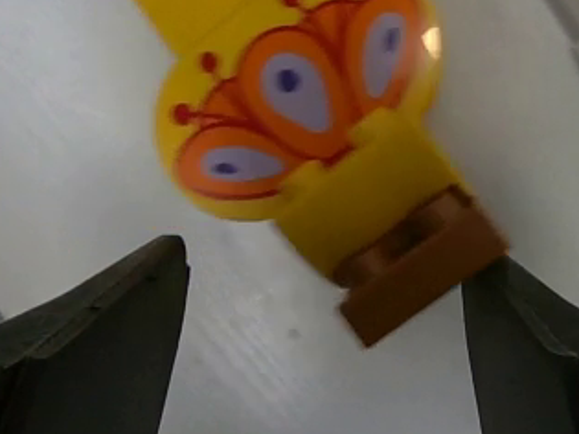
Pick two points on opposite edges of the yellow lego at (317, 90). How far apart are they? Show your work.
True size ≈ 5.7 cm
Opposite edges: (156, 123), (437, 66)
Size in pixels = √((437 - 156)² + (123 - 66)²) = 287 px
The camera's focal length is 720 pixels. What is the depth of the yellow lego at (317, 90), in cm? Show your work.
Distance = focal length · true size / size in pixels = 720 · 5.7 / 287 = 14.3 cm
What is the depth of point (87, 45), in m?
0.178
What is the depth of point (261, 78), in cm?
14.1
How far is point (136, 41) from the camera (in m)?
0.178
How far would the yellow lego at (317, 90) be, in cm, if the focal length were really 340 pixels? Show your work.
Distance = focal length · true size / size in pixels = 340 · 5.7 / 287 = 6.8 cm
